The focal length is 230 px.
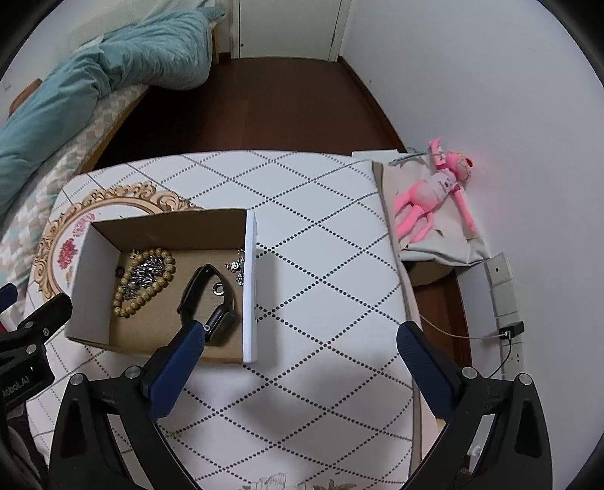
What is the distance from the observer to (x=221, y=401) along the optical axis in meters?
0.178

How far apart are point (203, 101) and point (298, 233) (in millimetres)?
1307

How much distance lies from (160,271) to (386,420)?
0.920ft

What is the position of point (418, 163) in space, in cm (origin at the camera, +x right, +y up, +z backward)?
(39.3, 31.0, -66.2)

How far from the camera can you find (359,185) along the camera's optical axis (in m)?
0.296

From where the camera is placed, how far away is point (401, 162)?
64.7cm

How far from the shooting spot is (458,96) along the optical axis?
0.495 m

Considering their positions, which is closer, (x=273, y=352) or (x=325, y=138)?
(x=273, y=352)

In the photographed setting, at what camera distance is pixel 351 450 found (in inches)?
6.59

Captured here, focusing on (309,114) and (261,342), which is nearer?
(261,342)

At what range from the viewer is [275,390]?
18.9cm

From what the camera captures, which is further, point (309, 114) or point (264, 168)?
point (309, 114)

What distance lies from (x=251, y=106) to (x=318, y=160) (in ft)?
3.389

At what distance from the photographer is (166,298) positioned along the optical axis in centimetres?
20.9

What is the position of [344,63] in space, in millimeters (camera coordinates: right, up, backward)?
(361, 1594, -1407)

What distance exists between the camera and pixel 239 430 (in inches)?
6.62

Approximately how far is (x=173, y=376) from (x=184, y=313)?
0.446 feet
